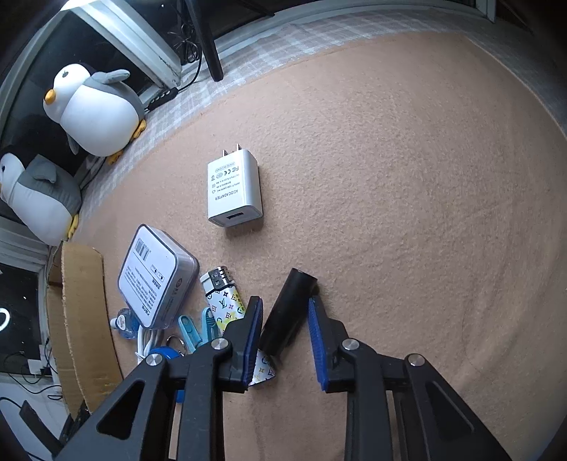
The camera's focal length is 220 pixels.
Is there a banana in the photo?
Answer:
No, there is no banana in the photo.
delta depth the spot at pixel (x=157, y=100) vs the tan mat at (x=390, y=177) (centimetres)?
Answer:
13.5
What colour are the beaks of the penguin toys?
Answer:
Yellow-orange
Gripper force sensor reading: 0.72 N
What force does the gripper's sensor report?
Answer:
The gripper's sensor reports a force of 0.72 N.
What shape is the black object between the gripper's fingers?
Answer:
It is a long, narrow stick shape, like a cylinder.
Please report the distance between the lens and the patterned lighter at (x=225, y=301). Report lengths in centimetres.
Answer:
13.5
